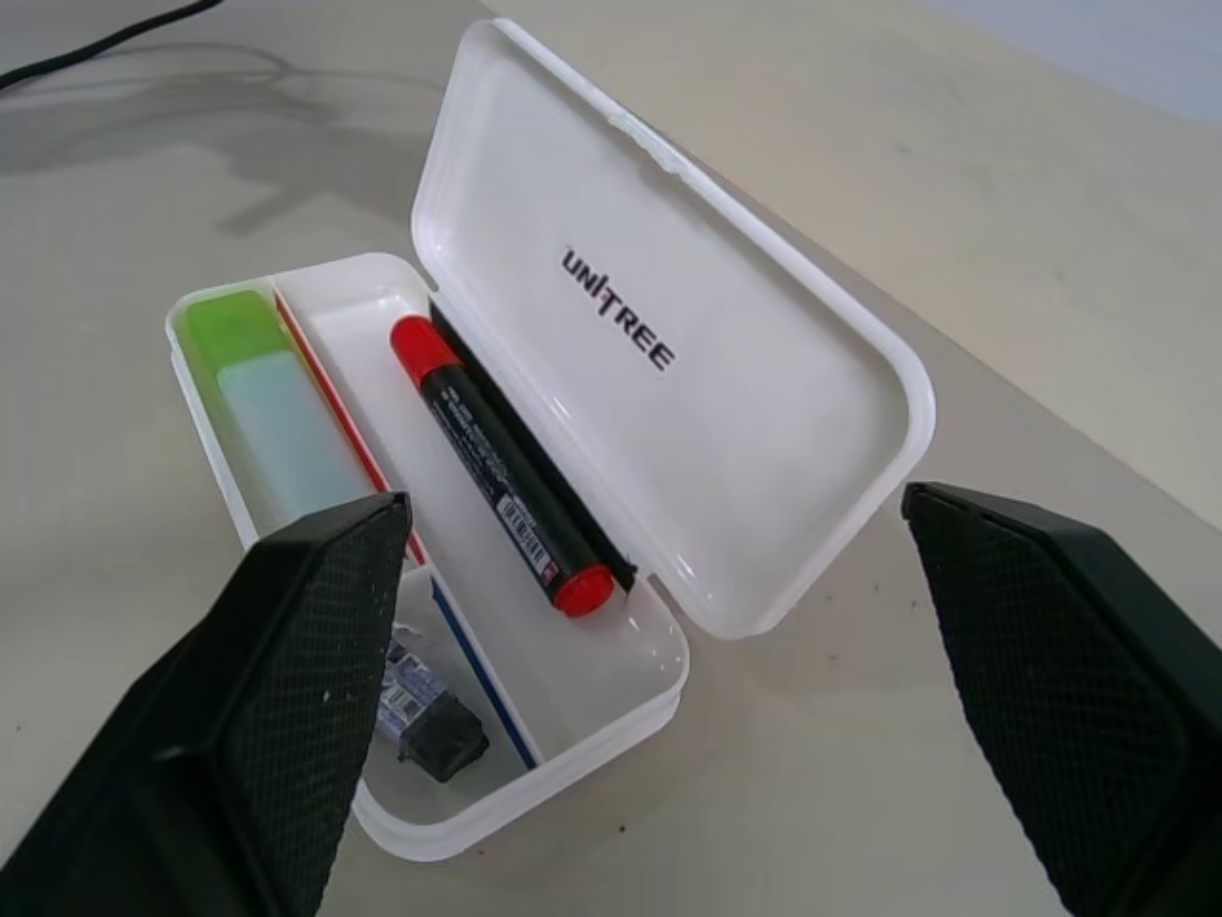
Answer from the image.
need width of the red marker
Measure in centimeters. ~1.6cm.
